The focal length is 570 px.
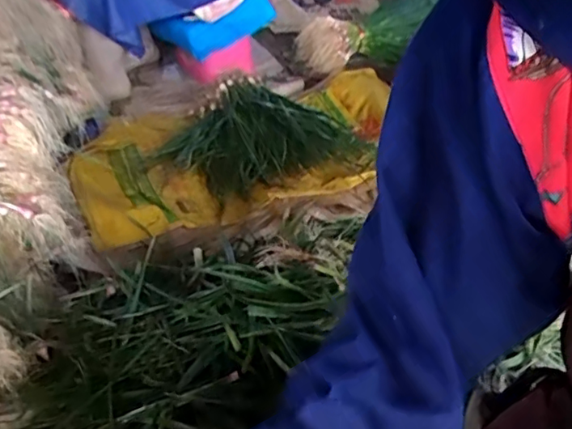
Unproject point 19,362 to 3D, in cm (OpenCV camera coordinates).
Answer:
(-31.1, 17.2, 65.9)

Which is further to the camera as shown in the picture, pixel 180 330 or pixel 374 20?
pixel 374 20

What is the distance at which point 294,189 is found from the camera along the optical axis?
1165 mm

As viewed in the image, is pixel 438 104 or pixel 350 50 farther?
pixel 350 50

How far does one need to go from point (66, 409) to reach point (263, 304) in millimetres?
245

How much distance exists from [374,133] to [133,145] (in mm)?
612

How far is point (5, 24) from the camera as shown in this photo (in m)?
0.918

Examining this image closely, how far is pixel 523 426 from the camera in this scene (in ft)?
1.184

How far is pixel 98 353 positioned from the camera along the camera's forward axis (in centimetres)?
68.1

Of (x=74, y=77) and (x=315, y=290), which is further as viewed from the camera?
(x=74, y=77)

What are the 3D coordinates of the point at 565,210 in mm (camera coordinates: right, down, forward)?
(118, -2, 238)

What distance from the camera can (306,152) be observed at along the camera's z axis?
4.280 feet

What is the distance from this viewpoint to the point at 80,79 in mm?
1302

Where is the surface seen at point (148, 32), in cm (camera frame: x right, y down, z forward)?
(-42.3, -55.8, 173.7)

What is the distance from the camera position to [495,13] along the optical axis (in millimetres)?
215

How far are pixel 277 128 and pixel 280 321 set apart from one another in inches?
30.64

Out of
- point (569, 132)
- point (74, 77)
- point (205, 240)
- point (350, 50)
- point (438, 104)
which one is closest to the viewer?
point (569, 132)

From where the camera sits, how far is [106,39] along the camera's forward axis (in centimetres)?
156.9

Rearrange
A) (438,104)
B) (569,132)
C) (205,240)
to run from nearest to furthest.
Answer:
(569,132)
(438,104)
(205,240)

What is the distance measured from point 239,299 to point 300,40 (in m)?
1.693

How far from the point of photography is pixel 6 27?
94.1 centimetres

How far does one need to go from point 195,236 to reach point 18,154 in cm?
36.2

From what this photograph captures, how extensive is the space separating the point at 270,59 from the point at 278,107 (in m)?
0.969
